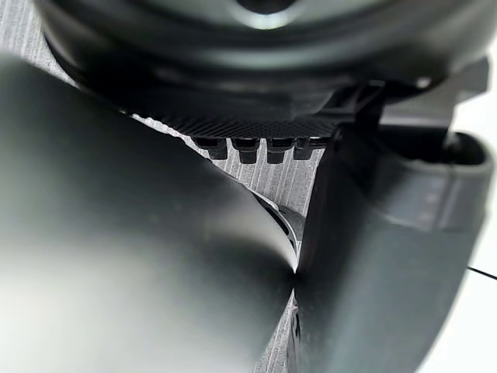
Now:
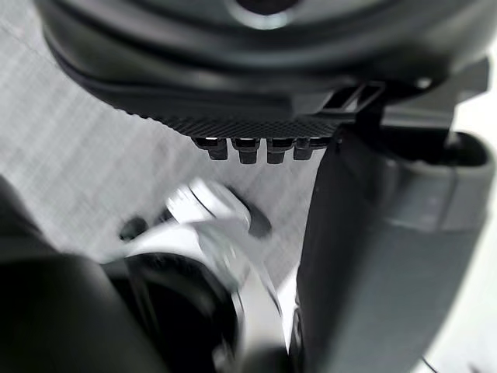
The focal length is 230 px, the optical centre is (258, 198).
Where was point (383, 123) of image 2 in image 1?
on the gripper
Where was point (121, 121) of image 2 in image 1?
hidden
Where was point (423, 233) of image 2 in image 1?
on the gripper
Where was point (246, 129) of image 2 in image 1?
on the gripper
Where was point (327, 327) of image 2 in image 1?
on the gripper
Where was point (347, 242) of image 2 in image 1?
on the gripper
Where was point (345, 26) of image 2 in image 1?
on the gripper
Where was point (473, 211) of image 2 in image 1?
on the gripper
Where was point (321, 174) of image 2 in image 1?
on the gripper
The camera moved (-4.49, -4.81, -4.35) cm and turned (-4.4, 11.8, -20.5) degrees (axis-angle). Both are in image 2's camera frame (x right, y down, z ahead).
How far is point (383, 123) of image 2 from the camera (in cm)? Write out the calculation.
Same point in image 1: it moves with the camera, so can't triangulate
Estimated depth ≈ 4.4 cm
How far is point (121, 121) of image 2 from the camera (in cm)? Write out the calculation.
Same point in image 1: hidden, so can't triangulate
Estimated depth ≈ 54.3 cm
